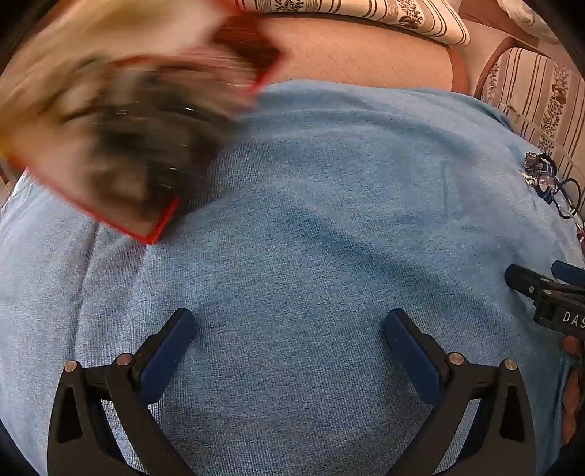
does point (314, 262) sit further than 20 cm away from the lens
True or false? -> False
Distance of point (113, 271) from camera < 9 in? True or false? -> True
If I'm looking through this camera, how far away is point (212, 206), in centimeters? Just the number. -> 13.4
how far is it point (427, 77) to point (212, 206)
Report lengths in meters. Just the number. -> 0.610
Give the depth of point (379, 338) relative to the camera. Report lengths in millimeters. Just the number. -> 89
